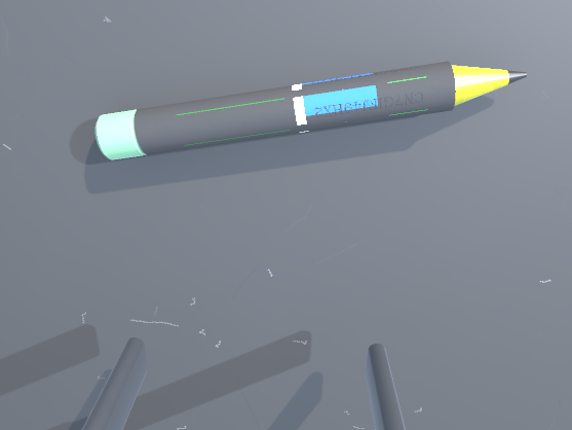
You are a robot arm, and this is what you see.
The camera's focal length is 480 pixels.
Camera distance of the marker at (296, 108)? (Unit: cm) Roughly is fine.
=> Its depth is about 12 centimeters.
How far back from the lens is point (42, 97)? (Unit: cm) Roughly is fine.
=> The camera is 13 centimeters from point (42, 97).
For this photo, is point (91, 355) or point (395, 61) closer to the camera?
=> Point (395, 61) is nearer.
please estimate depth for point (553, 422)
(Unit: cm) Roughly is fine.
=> About 17 centimeters from the camera.
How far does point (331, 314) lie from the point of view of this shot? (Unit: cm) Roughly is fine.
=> Maybe 16 centimeters.
